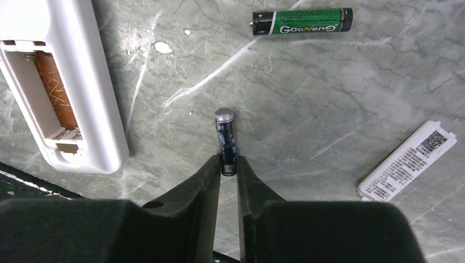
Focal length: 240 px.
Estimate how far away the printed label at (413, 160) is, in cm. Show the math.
Actual size ≈ 5.0 cm
Edges: (376, 195), (442, 135)
Apparent size = sqrt((442 - 376)^2 + (195 - 135)^2) = 89 px
Distance from the camera = focal length * actual size / apparent size = 240 * 5.0 / 89 = 13.5 cm
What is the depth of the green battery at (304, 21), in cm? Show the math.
Actual size ≈ 4.3 cm
Edges: (250, 24), (352, 19)
Apparent size = sqrt((352 - 250)^2 + (24 - 19)^2) = 102 px
Distance from the camera = focal length * actual size / apparent size = 240 * 4.3 / 102 = 10.1 cm
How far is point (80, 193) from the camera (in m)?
0.177
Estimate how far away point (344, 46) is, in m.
0.114
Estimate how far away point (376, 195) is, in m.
0.151
